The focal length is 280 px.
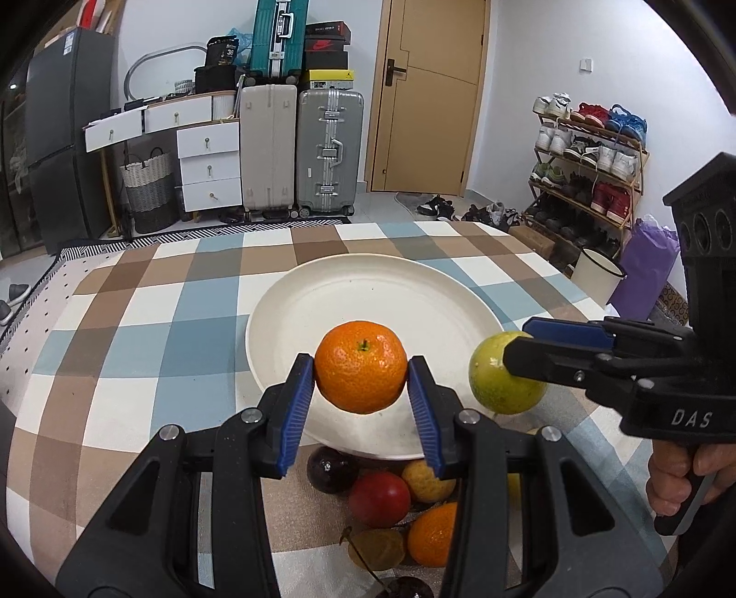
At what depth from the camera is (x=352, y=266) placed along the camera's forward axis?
31.7 centimetres

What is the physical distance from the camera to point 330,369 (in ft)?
0.367

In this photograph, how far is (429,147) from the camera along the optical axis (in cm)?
218.3

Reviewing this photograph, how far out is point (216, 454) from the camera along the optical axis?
5.6 centimetres

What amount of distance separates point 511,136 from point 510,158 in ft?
0.656

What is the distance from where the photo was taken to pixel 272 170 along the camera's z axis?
148.2cm

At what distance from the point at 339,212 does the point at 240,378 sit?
5.424ft

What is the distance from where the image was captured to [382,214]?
6.259 feet

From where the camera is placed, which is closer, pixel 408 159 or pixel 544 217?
pixel 544 217

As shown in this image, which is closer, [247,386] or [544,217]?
[247,386]

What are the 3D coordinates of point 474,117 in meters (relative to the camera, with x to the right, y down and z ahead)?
(1.038, -1.550, 2.077)

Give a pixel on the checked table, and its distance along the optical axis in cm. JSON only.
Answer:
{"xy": [151, 322], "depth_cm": 24.0}

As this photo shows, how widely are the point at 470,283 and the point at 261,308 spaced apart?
0.266m

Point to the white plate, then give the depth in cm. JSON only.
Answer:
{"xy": [368, 295], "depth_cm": 30.2}

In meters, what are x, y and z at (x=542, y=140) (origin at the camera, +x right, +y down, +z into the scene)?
(1.119, -0.914, 1.295)

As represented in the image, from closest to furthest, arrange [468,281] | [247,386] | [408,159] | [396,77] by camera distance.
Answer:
[247,386]
[468,281]
[396,77]
[408,159]

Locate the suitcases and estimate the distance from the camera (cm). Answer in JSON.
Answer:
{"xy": [301, 152], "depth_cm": 145.1}

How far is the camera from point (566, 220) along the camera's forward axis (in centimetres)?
140.9

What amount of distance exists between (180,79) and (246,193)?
1095 millimetres

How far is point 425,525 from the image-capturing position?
0.342ft
